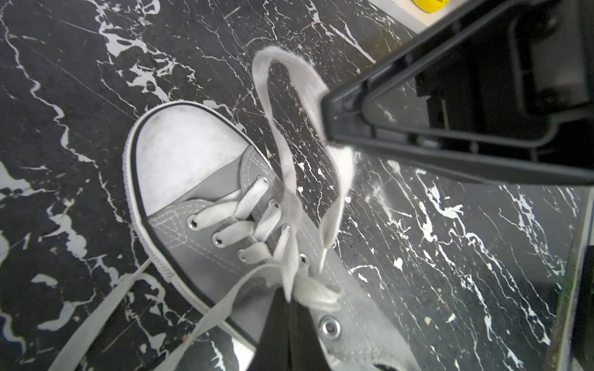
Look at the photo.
| the white toe cap seen at <188, 143> up/down offset (gripper frame) | 0.05 meters up. |
| L/R of the white toe cap seen at <188, 143> w.r.t. gripper | Left. |
| L/R offset from the jaws to the shoe seen at <223, 227> | 0.04 meters left. |
| the white toe cap seen at <188, 143> forward offset from the fingertips along the gripper's pointing direction | 0.05 meters. |
